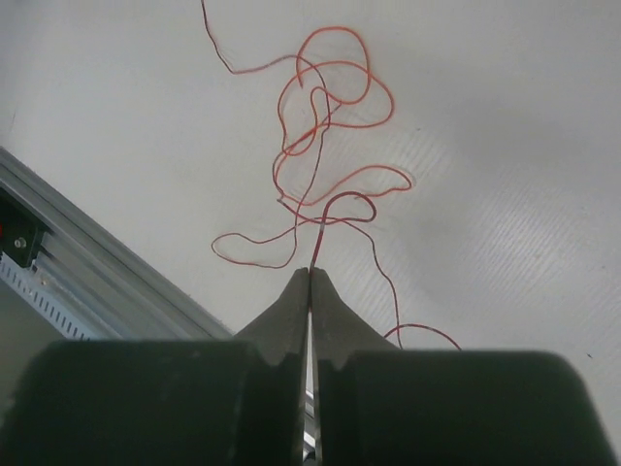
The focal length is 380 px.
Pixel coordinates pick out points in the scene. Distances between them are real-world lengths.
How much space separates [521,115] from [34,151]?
526 millimetres

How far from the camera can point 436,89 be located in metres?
0.30

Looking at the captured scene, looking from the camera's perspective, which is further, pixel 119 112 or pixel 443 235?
pixel 119 112

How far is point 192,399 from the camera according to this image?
0.03m

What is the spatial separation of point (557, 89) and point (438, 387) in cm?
32.3

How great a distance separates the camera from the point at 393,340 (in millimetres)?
345

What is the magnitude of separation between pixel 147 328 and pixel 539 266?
40.4 cm

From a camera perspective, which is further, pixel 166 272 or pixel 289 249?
pixel 166 272

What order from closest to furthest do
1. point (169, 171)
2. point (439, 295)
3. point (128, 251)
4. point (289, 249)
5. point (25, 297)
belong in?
point (439, 295)
point (289, 249)
point (169, 171)
point (128, 251)
point (25, 297)

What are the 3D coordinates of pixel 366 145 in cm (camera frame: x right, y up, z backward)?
(4.6, 7.5, -32.7)

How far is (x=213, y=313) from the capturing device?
0.40 metres

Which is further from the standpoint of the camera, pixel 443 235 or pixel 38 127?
pixel 38 127

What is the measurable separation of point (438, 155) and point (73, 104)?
0.40 meters

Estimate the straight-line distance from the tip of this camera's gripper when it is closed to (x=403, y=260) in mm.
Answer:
199

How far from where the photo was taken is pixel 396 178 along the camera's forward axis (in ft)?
1.06

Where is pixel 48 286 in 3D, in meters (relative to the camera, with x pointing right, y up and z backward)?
(-0.341, -0.072, -0.478)

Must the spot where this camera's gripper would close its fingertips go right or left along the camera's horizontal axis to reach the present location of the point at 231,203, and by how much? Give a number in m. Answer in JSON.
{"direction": "left", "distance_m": 0.080}

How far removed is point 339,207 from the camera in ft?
1.12

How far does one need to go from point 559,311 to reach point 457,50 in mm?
222

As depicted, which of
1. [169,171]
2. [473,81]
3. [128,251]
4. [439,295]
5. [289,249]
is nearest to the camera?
[473,81]

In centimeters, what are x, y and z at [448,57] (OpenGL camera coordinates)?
(10.7, 13.7, -29.8)

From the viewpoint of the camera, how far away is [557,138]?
0.927ft

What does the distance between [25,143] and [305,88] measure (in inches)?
14.43

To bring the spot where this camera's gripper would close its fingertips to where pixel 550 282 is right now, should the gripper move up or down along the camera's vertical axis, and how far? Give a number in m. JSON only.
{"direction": "down", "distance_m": 0.024}

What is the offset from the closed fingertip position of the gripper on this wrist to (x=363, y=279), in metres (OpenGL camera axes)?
(0.047, -0.026, -0.196)

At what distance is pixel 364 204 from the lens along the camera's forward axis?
33.5 cm

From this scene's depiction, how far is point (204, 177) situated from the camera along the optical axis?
381mm
